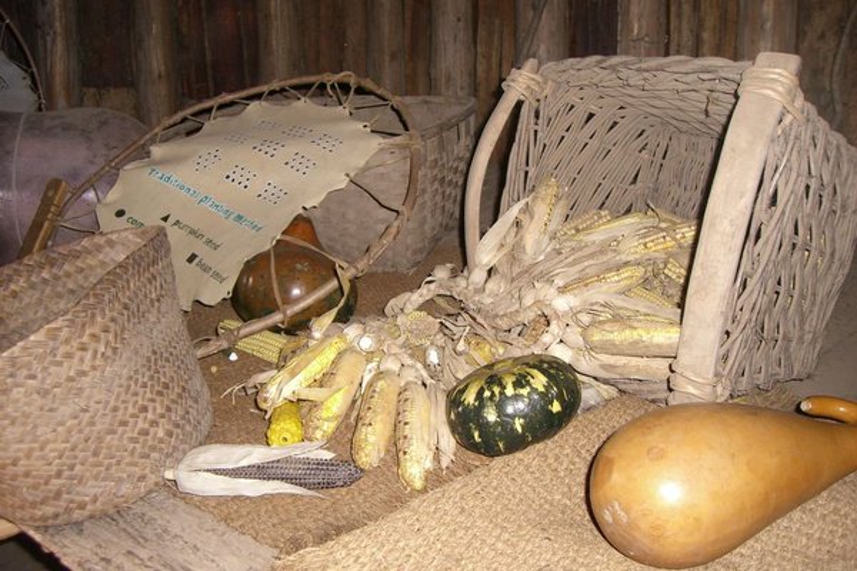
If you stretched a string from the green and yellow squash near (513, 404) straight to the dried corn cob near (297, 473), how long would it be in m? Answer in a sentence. distance from the green and yellow squash near (513, 404) to the dried corn cob near (297, 473) is roughly 0.28 m
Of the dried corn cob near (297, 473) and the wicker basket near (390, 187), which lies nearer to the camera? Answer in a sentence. Of the dried corn cob near (297, 473) and the wicker basket near (390, 187), the lower depth value goes to the dried corn cob.
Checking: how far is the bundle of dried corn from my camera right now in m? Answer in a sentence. The bundle of dried corn has a depth from the camera of 1.45 m.
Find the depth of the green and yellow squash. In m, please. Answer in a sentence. The green and yellow squash has a depth from the camera of 1.29 m.
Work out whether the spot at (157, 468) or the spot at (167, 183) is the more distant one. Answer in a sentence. Checking the spot at (157, 468) against the spot at (167, 183), the farther from the camera turns out to be the spot at (167, 183).
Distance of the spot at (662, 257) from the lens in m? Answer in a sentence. In this image, the depth of the spot at (662, 257) is roughly 1.49 m.
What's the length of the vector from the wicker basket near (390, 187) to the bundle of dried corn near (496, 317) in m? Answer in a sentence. From the wicker basket near (390, 187) to the bundle of dried corn near (496, 317) it is 0.51 m.
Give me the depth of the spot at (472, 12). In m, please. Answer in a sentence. Along the camera's viewing axis, the spot at (472, 12) is 2.56 m out.
